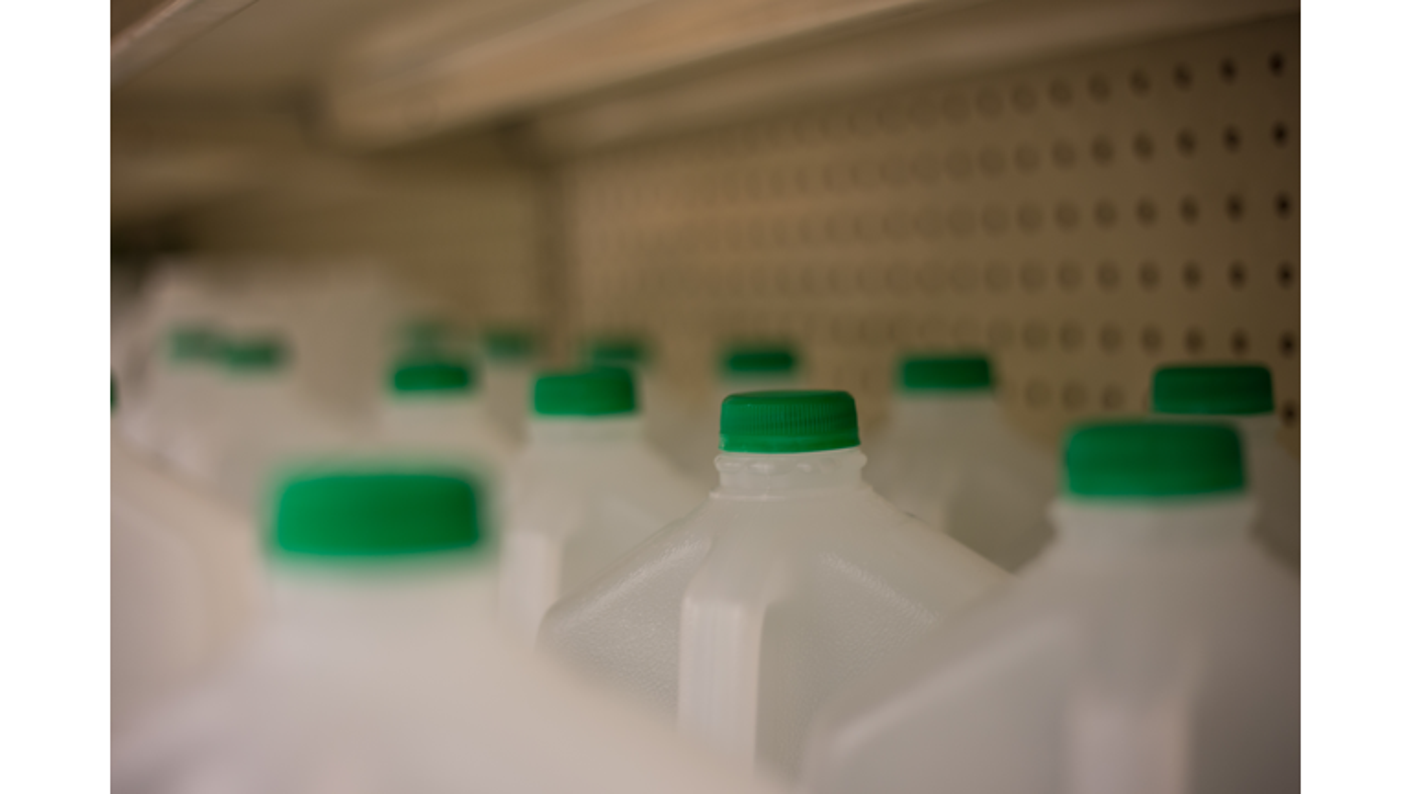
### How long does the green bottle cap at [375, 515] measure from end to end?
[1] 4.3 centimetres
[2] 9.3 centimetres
1

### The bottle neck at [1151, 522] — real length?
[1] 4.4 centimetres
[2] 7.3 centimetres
1

